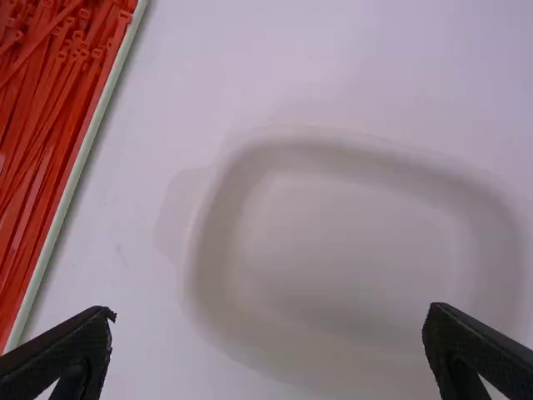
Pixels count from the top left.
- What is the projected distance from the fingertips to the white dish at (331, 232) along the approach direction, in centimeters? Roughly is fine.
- Around 12 centimeters to go.
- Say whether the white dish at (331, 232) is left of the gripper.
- No
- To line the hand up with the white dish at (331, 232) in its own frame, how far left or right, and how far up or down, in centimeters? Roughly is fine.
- It's 4 centimeters to the right and 4 centimeters down.
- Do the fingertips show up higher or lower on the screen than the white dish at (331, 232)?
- In the photo, the fingertips appear lower than the white dish at (331, 232).
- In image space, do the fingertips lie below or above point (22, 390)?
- In the image, the fingertips are above point (22, 390).
